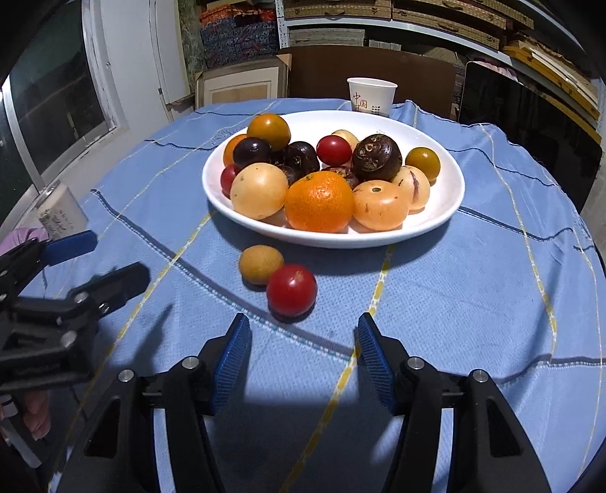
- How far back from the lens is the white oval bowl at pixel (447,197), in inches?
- About 6.6 inches.
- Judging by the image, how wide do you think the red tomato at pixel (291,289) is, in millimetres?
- Around 28 millimetres across.
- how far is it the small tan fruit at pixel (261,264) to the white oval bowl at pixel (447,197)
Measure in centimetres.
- Roughly 16.1 centimetres.
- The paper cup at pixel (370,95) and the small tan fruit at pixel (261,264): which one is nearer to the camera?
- Going with the small tan fruit.
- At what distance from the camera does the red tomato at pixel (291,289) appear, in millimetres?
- Approximately 122 millimetres.
